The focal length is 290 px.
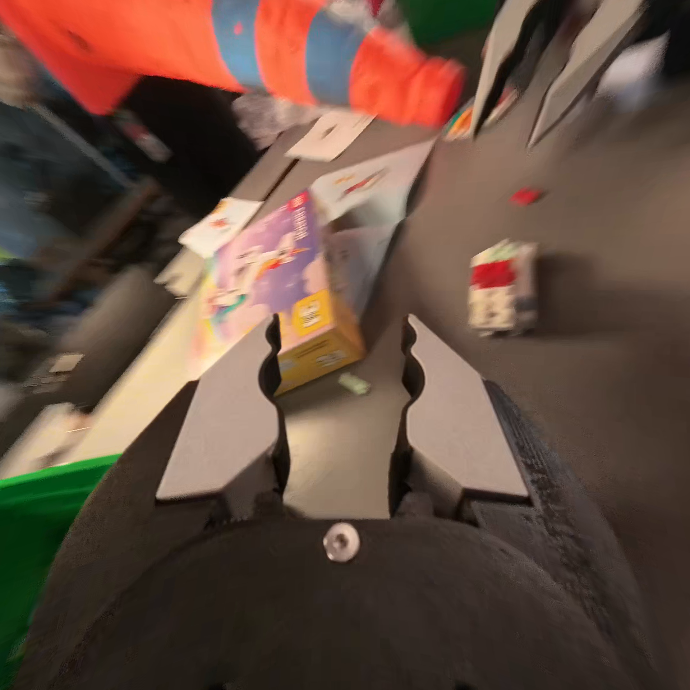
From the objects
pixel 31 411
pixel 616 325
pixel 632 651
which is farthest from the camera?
pixel 31 411

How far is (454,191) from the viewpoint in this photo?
26.3 centimetres

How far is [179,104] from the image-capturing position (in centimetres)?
75.0

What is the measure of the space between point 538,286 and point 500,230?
5.9cm

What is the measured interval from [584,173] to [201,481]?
28.6cm

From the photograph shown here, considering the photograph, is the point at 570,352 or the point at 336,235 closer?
the point at 570,352

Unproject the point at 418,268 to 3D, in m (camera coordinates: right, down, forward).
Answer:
(0.061, -0.063, 0.239)

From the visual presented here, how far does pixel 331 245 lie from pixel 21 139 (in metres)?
6.144

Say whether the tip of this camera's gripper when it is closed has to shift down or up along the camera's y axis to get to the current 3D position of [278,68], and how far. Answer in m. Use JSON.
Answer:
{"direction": "up", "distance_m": 0.333}

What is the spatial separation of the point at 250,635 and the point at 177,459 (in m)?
0.040

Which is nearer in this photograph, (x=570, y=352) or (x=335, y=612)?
(x=335, y=612)

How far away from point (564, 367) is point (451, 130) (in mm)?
291

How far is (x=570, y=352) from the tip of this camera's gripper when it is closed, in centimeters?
12.1

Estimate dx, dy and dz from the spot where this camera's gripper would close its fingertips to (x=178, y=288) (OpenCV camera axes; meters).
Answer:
(-0.288, -0.082, 0.347)

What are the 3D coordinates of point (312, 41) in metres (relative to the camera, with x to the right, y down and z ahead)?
(-0.037, -0.345, 0.329)

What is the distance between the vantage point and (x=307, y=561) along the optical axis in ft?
0.156

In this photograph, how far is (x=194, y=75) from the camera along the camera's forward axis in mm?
443

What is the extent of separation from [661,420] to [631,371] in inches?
0.94

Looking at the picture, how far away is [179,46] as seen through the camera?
0.405m

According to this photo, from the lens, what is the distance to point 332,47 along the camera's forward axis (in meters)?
0.323

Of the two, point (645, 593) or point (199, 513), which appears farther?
point (645, 593)

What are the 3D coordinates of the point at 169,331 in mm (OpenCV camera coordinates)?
(-262, -20, 432)

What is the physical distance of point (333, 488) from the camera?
0.606 feet

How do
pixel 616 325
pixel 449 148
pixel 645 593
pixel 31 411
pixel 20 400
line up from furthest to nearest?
pixel 20 400 → pixel 31 411 → pixel 449 148 → pixel 616 325 → pixel 645 593

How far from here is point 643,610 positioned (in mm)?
103

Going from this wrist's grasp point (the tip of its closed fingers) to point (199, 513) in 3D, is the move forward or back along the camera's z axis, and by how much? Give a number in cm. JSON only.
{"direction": "back", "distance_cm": 9.4}

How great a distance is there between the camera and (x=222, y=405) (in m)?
0.082
